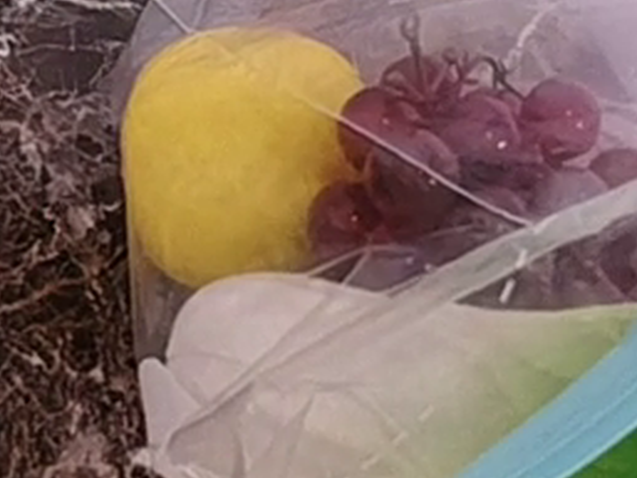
Q1. Find the depth of the spot at pixel column 8, row 95. Round it.
A1. 27 centimeters

Q2. What's the camera depth reading for the spot at pixel column 78, row 288? Round it.
A2. 26 centimeters

Q3. Pick the nearer of the spot at pixel column 263, row 177 and the spot at pixel column 558, row 451.
A3. The spot at pixel column 558, row 451

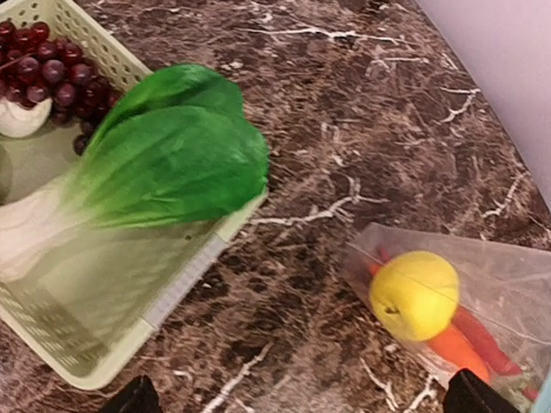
Q4. Find the depth of the spot at pixel column 177, row 27. Round it.
A4. 44 centimeters

Q5. What's the camera depth reading for the spot at pixel column 452, row 254? Round it.
A5. 32 centimeters

Q6. Pick the nearer of the spot at pixel column 345, row 365 and the spot at pixel column 132, row 148.
A6. The spot at pixel column 132, row 148

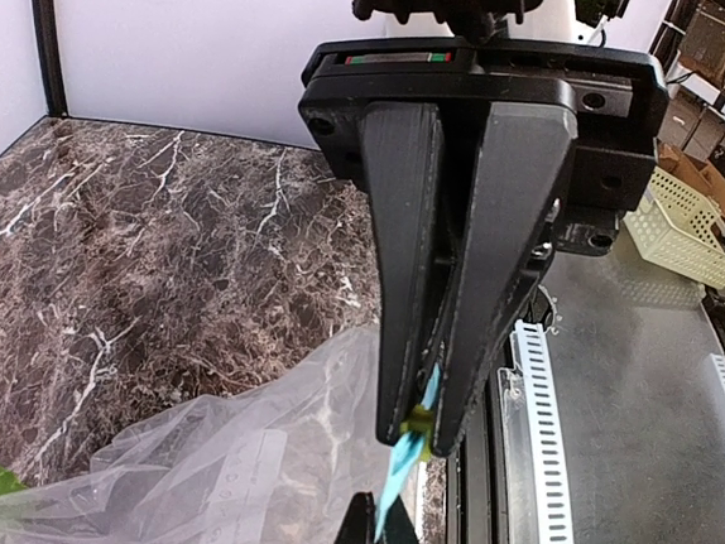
Q7. Find the depth of the spot at pixel column 438, row 452. Round it.
A7. 9 centimeters

Q8. What's the camera depth reading for the spot at pixel column 670, row 370? Round it.
A8. 47 centimeters

Q9. Pick the nearer of the spot at pixel column 191, row 201 and the spot at pixel column 533, row 532.
A9. The spot at pixel column 533, row 532

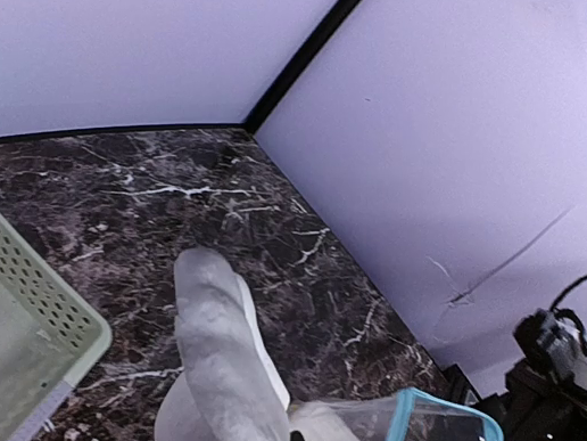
Q10. Find the depth of the spot at pixel column 209, row 235. Round it.
A10. 56 centimeters

Q11. What's the camera depth reading for the spot at pixel column 257, row 285? Round it.
A11. 55 centimeters

Q12. Pick the nearer of the spot at pixel column 109, row 406 and the spot at pixel column 361, row 377.
A12. The spot at pixel column 109, row 406

